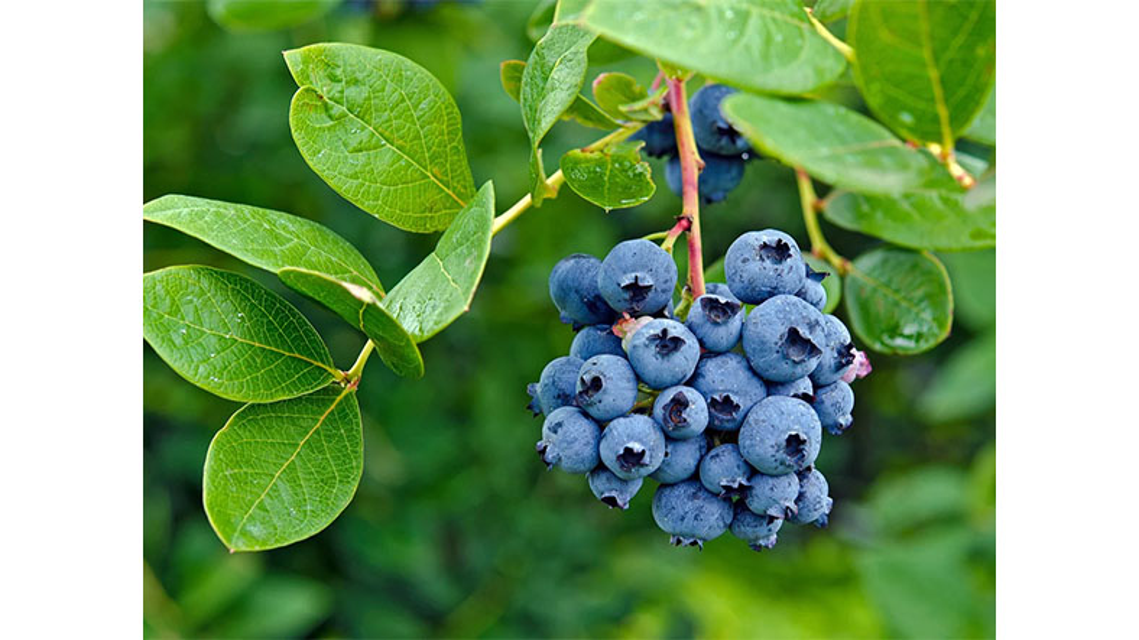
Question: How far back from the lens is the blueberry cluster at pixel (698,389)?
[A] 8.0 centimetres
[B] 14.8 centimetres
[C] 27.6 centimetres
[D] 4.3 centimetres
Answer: C

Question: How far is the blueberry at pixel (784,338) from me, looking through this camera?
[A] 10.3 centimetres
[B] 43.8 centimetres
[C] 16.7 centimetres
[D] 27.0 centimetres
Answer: D

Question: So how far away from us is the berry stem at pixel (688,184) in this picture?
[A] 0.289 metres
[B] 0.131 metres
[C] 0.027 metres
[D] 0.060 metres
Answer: A

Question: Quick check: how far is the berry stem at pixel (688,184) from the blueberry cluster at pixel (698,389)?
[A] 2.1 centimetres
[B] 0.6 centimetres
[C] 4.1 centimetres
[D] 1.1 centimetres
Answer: C

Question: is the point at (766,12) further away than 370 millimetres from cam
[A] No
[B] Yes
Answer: A

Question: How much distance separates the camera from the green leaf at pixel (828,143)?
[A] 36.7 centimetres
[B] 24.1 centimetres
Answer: B

